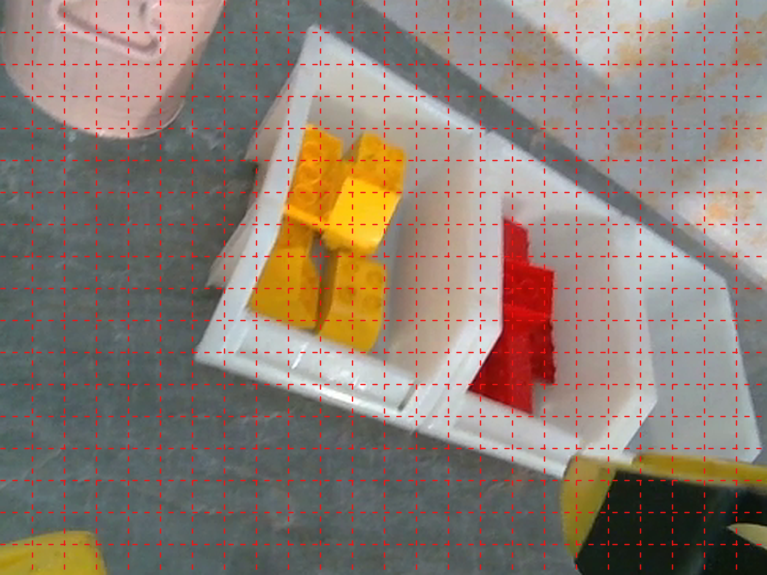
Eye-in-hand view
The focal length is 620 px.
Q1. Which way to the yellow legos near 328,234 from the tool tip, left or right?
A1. left

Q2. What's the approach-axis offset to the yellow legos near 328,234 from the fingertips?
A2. ~260 millimetres

